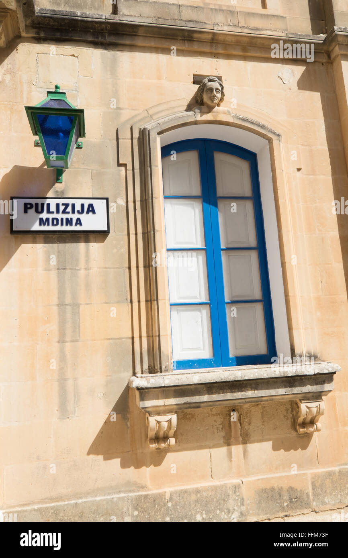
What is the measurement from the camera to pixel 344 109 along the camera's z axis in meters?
5.41

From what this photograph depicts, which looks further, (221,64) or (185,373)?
(221,64)

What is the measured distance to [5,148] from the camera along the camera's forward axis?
182 inches

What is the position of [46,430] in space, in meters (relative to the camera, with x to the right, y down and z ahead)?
(-1.26, 1.49, 4.21)

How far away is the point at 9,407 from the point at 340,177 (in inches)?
182

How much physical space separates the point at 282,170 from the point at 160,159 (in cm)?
148

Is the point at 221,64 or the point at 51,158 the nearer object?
the point at 51,158

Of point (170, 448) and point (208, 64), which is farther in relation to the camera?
point (208, 64)

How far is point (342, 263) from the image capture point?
203 inches

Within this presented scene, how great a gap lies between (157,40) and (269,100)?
1547 mm

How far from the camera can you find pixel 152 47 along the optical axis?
518 centimetres

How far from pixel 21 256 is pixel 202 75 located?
3.09 metres

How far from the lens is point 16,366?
4.25 metres

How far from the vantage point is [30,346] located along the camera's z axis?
170 inches

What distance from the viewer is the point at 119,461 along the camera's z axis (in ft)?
14.1

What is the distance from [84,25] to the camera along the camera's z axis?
4969 millimetres

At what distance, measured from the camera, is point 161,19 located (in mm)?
5133

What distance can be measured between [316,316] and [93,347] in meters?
2.57

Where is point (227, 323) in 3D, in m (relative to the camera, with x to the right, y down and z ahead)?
(0.62, 0.52, 4.99)

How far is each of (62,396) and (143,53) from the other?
13.3 ft
